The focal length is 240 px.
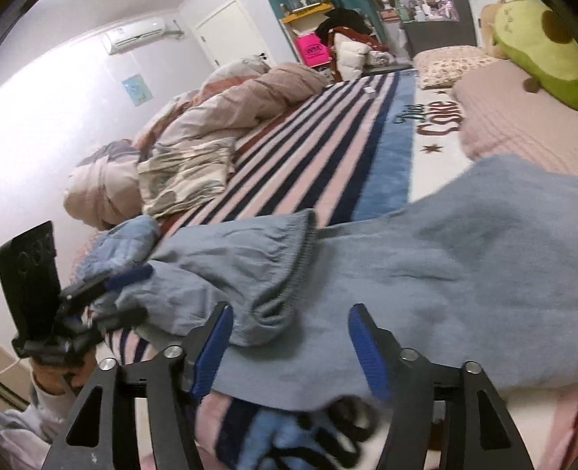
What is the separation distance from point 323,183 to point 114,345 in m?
0.469

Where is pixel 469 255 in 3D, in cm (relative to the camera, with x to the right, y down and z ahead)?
(12.6, 1.3, 13.0)

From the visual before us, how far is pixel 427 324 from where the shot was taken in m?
0.133

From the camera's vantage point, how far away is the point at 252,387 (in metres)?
0.160

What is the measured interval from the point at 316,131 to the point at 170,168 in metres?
0.413

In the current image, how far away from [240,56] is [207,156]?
3173 mm

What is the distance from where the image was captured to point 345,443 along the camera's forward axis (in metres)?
0.111

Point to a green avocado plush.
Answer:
(543,43)

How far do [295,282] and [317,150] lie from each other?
0.359 meters

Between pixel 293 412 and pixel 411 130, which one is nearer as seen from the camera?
pixel 293 412

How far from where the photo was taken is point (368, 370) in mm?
74

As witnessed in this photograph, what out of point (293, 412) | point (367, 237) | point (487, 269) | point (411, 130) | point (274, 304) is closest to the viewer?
point (487, 269)

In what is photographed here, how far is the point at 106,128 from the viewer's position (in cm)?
175.3

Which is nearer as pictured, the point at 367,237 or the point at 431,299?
the point at 431,299

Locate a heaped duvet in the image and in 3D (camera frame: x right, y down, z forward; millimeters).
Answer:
(236, 101), at (-194, -505, 769)

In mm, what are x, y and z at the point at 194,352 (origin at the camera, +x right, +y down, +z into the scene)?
(-35, 42, 73)

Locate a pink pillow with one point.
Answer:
[524,112]

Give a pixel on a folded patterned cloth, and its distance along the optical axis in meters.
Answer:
[187, 177], 0.560 meters

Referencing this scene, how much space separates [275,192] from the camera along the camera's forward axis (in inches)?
16.19

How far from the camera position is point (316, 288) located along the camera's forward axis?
212 mm

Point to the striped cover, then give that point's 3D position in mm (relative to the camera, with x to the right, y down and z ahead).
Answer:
(332, 139), at (99, -217, 499)

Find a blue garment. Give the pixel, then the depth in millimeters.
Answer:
(118,242), 423 millimeters

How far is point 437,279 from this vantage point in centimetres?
15.1
